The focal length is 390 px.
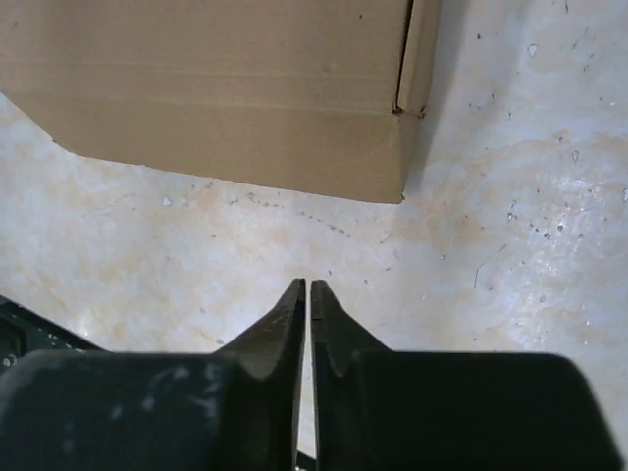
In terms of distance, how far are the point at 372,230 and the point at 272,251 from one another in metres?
0.073

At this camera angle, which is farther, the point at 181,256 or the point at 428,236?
the point at 181,256

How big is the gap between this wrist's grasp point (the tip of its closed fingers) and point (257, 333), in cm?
5.9

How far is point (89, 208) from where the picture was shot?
0.328m

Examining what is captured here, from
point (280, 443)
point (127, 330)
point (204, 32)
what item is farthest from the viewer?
point (127, 330)

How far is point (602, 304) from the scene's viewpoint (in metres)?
0.200

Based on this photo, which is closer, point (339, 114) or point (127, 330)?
point (339, 114)

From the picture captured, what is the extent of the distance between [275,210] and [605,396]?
0.726 feet

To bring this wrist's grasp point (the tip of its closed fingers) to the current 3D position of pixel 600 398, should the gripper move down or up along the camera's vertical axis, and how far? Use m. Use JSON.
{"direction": "down", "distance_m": 0.069}

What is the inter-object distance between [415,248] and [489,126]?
0.257ft

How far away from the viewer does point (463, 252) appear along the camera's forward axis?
22.1 centimetres

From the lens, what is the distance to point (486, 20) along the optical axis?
0.627ft

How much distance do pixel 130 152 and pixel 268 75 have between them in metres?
0.130

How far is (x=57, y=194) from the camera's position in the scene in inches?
13.36

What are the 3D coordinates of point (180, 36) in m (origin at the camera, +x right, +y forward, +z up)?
(-0.065, 0.186, 0.098)

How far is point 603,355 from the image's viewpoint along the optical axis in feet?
0.674

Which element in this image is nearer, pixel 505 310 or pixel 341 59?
pixel 341 59

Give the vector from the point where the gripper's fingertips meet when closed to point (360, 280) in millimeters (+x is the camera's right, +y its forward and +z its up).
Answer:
(34, 100, -7)

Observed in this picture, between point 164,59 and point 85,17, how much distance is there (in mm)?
57

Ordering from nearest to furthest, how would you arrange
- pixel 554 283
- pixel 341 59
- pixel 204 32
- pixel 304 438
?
pixel 341 59, pixel 204 32, pixel 554 283, pixel 304 438

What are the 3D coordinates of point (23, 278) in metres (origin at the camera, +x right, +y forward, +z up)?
(-0.298, 0.389, -0.040)

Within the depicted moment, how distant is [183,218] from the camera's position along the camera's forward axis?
29.2 centimetres

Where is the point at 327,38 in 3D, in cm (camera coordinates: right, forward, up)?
(0.6, 16.1, 8.4)

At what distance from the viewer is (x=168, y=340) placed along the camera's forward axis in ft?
1.078

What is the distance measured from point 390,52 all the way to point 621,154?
0.414 ft

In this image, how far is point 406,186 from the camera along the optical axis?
0.737 feet

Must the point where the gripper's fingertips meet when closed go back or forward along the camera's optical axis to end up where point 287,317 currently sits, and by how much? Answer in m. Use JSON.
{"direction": "back", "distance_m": 0.048}
